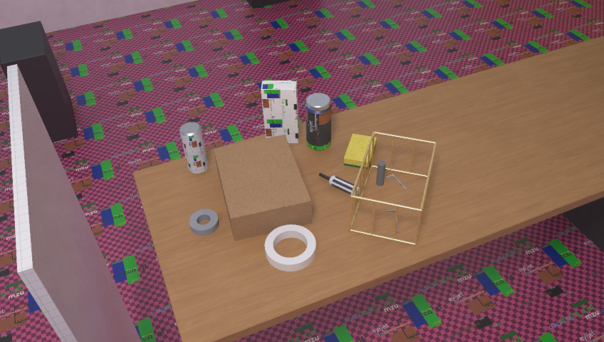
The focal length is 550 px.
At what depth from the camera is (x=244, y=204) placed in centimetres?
122.2

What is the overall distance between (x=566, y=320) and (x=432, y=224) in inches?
41.60

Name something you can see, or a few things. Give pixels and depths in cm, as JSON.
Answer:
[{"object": "box", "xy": [280, 109], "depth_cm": 141.4}, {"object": "jar", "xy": [318, 121], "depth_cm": 139.0}, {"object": "can", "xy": [194, 147], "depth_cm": 134.9}]

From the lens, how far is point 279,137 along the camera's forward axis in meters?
1.39

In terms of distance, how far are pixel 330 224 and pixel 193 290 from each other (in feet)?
1.12

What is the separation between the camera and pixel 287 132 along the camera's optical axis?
1465 millimetres

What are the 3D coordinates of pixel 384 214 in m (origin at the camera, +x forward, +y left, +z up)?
(1.290, -0.195, -0.103)

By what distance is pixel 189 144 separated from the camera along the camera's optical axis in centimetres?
134.2

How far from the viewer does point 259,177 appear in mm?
1283

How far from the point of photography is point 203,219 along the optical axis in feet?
4.25

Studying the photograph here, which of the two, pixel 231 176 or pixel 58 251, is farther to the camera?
pixel 231 176

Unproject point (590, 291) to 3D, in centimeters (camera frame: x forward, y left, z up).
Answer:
(206.4, -108.6, -45.5)

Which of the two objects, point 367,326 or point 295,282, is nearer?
point 295,282

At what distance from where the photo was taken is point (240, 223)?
3.971 feet

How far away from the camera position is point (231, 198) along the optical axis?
123.6 cm

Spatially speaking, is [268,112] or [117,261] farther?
[117,261]

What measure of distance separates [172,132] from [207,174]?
1515mm

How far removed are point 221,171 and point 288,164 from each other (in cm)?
16.2
